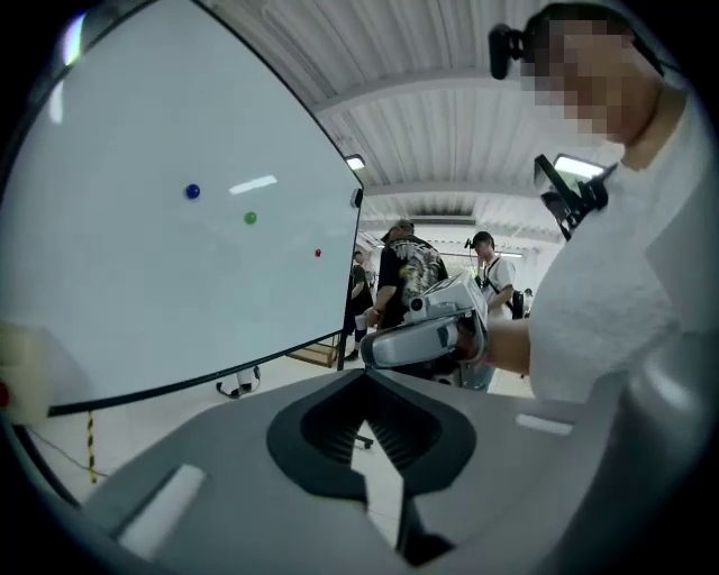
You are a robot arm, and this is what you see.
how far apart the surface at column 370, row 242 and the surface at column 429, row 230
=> Approx. 154.8 cm.
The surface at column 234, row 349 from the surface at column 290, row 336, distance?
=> Approx. 21.0 cm.
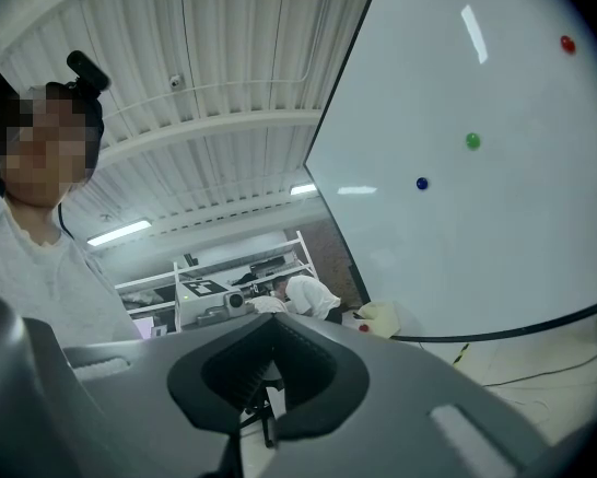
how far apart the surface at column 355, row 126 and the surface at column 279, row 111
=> Approx. 141.3 cm.
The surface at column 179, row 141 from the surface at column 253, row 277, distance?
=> Approx. 185.9 cm.
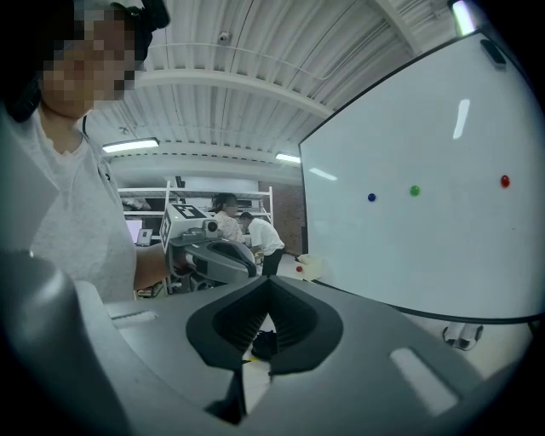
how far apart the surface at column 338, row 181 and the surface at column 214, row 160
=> Approx. 264.9 cm.
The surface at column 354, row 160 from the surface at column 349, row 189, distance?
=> Approx. 12.3 cm.
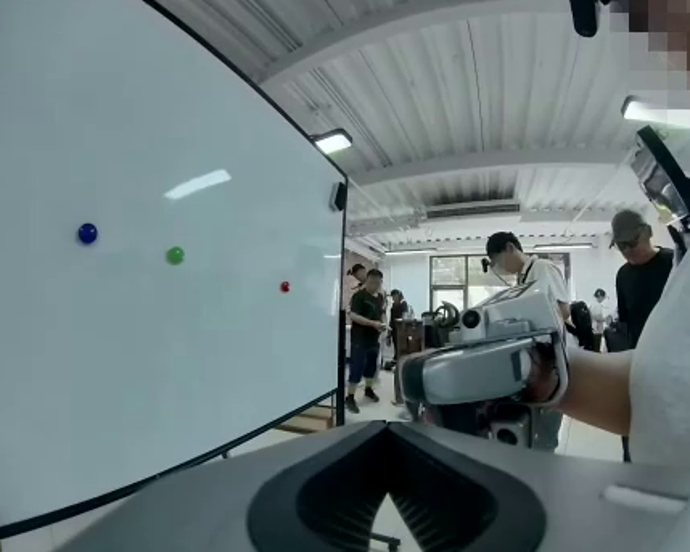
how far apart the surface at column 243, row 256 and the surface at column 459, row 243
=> Approx. 423.1 cm.
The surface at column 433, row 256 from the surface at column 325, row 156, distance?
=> Approx. 382.3 cm.
